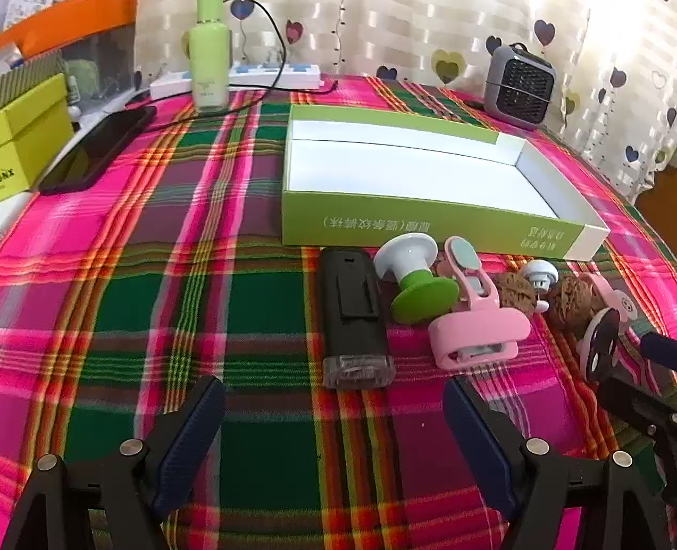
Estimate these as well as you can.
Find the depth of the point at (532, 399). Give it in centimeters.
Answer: Its depth is about 12.8 cm.
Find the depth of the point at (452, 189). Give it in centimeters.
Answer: Its depth is about 24.6 cm.
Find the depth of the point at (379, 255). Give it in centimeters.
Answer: Its depth is about 15.4 cm.
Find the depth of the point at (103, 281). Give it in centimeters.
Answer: Its depth is about 15.0 cm.
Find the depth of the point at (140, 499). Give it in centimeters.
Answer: Its depth is about 4.8 cm.
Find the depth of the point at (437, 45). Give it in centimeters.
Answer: Its depth is about 51.0 cm.
